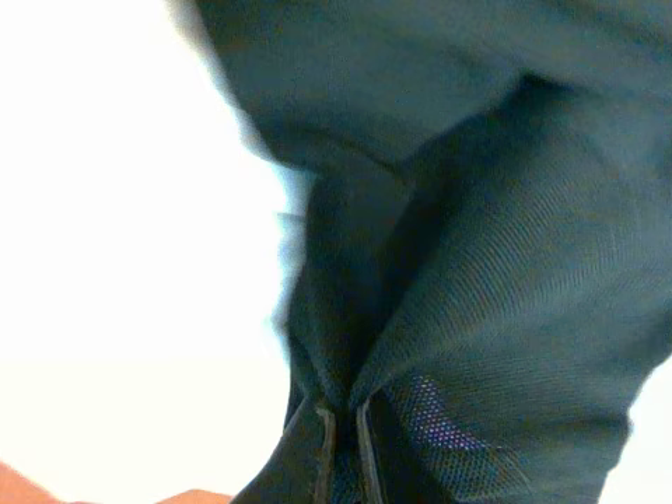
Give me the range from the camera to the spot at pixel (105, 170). ~136 mm.
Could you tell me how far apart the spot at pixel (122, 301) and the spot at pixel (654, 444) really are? ~171 mm.
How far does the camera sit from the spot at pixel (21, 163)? ~141 mm.
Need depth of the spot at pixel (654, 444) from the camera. ~137 mm.
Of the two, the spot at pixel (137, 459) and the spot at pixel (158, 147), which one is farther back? The spot at pixel (137, 459).
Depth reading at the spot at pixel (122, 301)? ~144 mm.
